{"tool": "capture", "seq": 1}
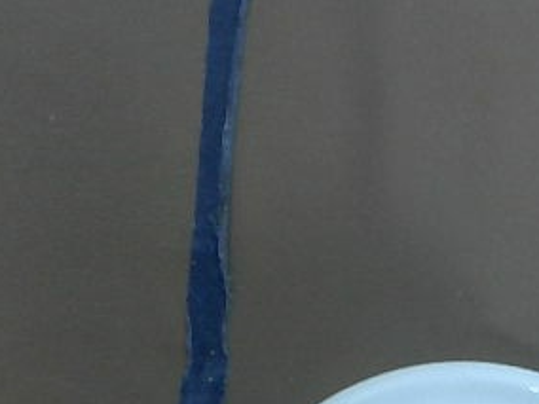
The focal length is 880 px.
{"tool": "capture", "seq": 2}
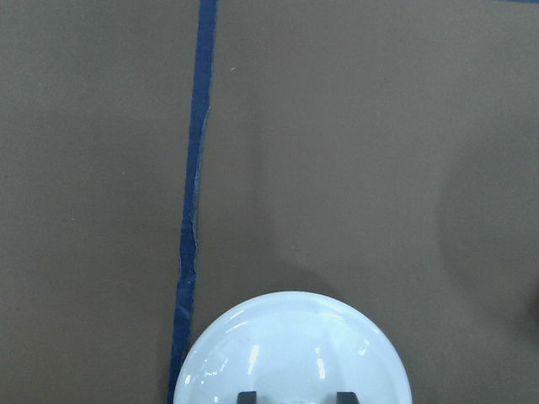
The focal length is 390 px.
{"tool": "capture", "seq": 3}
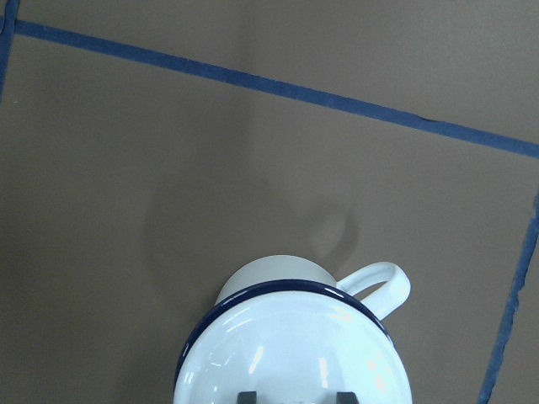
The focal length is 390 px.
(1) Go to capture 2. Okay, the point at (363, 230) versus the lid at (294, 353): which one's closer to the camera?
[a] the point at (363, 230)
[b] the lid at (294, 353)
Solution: b
